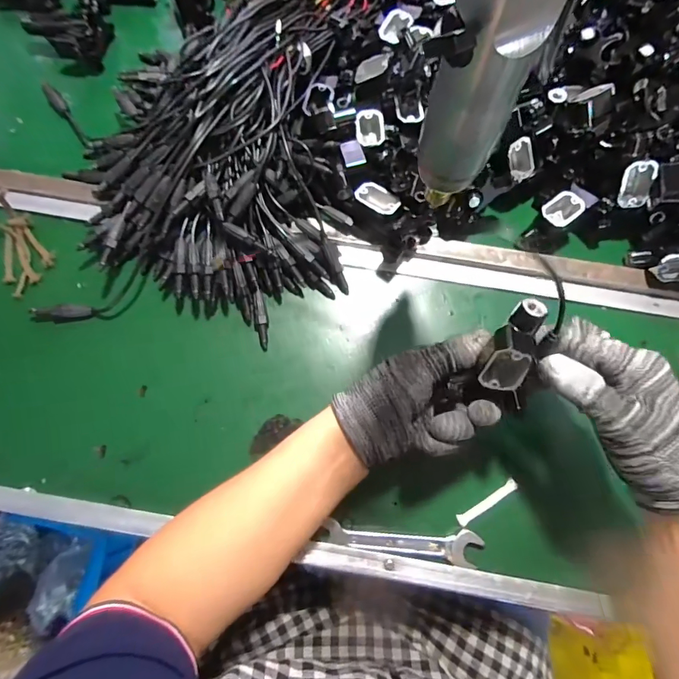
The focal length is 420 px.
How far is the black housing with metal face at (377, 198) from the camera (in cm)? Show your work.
Endpoints: (358, 187), (397, 210)
Real size: about 4.1 cm
Size in pixels = sqrt((397 - 358)^2 + (210 - 187)^2) = 45 px
Depth = focal length * real size / size in pixels = 420 * 4.1 / 45 = 38.3 cm
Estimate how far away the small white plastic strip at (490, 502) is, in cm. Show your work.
Endpoints: (458, 523), (515, 481)
Real size: about 5.9 cm
Size in pixels = sqrt((515 - 458)^2 + (523 - 481)^2) = 71 px
Depth = focal length * real size / size in pixels = 420 * 5.9 / 71 = 34.9 cm
